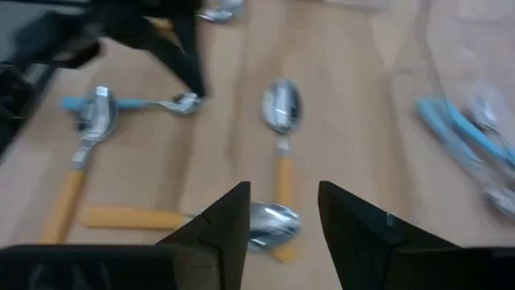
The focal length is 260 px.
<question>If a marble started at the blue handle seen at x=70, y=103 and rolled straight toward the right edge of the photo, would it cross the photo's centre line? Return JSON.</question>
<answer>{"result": "yes"}</answer>
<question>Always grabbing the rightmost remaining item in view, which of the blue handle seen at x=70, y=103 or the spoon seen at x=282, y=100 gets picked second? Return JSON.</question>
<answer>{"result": "the blue handle"}</answer>
